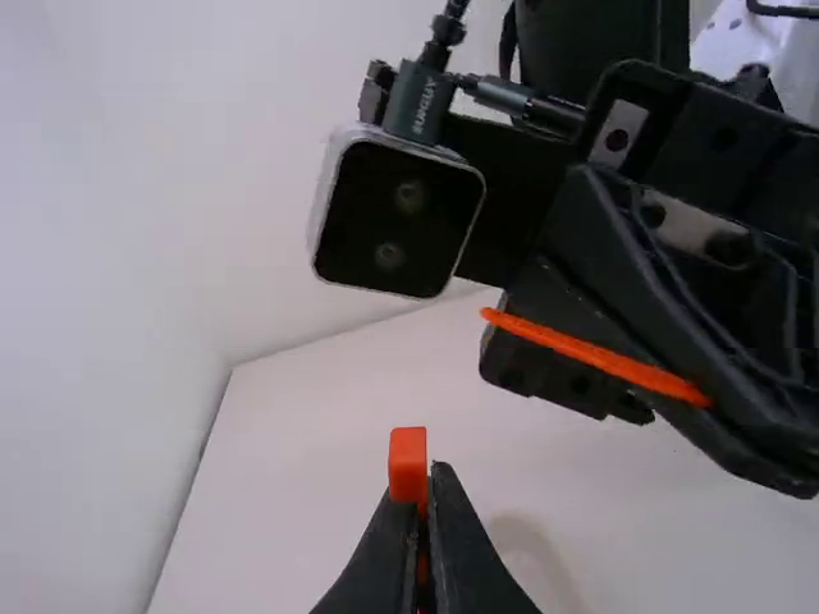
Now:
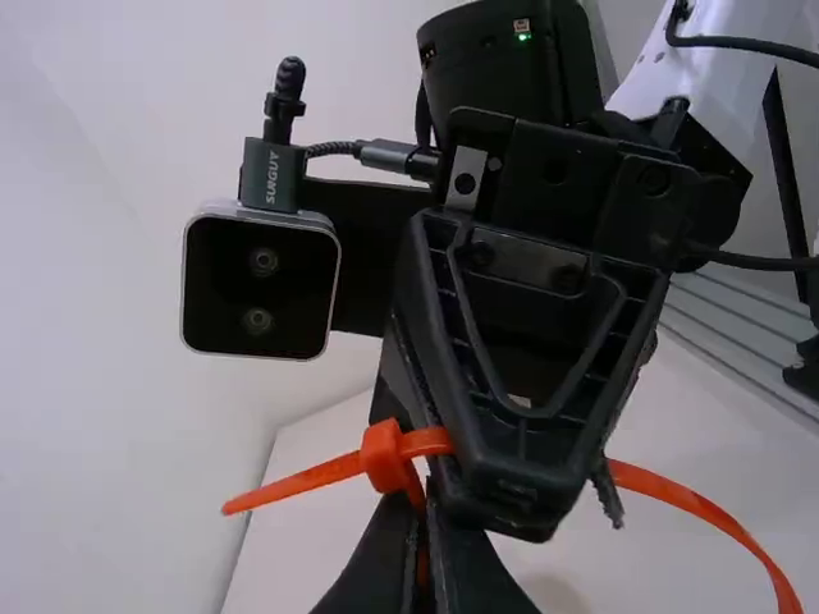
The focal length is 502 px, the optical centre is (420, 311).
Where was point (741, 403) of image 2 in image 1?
hidden
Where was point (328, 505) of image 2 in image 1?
[288, 444]
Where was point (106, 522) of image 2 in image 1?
[64, 438]
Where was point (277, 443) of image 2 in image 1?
[232, 381]
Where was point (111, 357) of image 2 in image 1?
[73, 269]
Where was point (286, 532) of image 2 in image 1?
[243, 467]
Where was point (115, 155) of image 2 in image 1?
[85, 50]
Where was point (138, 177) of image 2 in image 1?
[110, 80]
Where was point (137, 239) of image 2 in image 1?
[103, 149]
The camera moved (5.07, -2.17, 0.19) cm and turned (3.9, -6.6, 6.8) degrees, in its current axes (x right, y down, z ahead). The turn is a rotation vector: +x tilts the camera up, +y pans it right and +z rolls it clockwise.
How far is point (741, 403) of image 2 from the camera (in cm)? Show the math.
Match in image 1: hidden, so can't triangulate
Depth ≈ 53.5 cm
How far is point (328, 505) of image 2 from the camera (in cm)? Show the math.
Match in image 1: (288, 444)
Lens distortion: small
With the camera's turn undone = (288, 444) rotated by (-3.9, 6.6, -6.8) degrees = (365, 489)
Disparity in x = 365 - 328 = 37 px
Pixels from centre = 365 - 420 = -55 px
Depth = (focal length * move right - pixels from centre * move ahead) / disparity = (502 * 5.07 - (-55) * 0.19) / 37 = (2545.14 - (-10.45)) / 37 = 2555.59 / 37 = 69.1 cm
